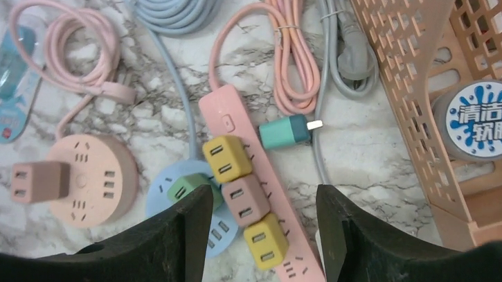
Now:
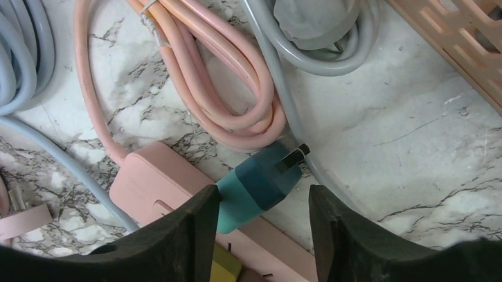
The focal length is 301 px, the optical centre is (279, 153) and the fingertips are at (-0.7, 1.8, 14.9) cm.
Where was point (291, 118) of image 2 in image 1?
[318, 107]
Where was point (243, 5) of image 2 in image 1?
[325, 49]
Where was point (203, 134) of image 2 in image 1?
[264, 98]
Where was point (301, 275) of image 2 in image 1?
[283, 192]
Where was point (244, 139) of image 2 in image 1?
[293, 106]
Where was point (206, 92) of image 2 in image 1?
[287, 75]
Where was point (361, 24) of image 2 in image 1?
[368, 81]
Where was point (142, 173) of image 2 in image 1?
[228, 96]
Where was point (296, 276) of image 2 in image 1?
[280, 191]
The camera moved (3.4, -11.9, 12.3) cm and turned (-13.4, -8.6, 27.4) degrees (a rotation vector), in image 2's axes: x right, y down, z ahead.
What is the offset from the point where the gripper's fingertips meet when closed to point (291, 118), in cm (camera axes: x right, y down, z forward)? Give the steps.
In image 1: (318, 107)
Lens distortion: small
With the camera's turn undone = (318, 107) rotated by (13.4, 8.6, -27.4) degrees = (322, 5)
Shift in y = 5 - 118 = -113 px
Pixels from centre = 5 - 153 = -148 px
Depth = (focal length · move down - pixels from centre · move ahead) / shift = (301 · (-11.9) - (-148) · 12.3) / (-113) = (-3581.9 - (-1820.4)) / (-113) = -1761.5 / (-113) = 15.6 cm
Right of the camera = (x - centre x) · depth / focal length = (291 - 279) · 15.6 / 301 = 0.6 cm
Down from the camera = (y - centre y) · depth / focal length = (118 - 153) · 15.6 / 301 = -1.8 cm
Offset = (right, down, depth) - fingertips = (0.6, -1.8, 15.6) - (-0.7, 1.8, 14.9) = (1.3, -3.6, 0.7) cm
Between the fingers? no
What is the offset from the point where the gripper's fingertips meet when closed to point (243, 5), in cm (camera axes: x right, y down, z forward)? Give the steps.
In image 1: (325, 49)
Lens distortion: small
With the camera's turn undone = (325, 49) rotated by (13.4, 8.6, -27.4) degrees = (300, -63)
Shift in y = -63 - 5 = -68 px
Pixels from centre = -63 - 153 = -216 px
Depth = (focal length · move down - pixels from centre · move ahead) / shift = (301 · (-11.9) - (-216) · 12.3) / (-68) = (-3581.9 - (-2656.8)) / (-68) = -925.1 / (-68) = 13.6 cm
Right of the camera = (x - centre x) · depth / focal length = (243 - 279) · 13.6 / 301 = -1.6 cm
Down from the camera = (y - centre y) · depth / focal length = (5 - 153) · 13.6 / 301 = -6.7 cm
Offset = (right, down, depth) - fingertips = (-1.6, -6.7, 13.6) - (-0.7, 1.8, 14.9) = (-0.9, -8.5, -1.3) cm
Between the fingers? no
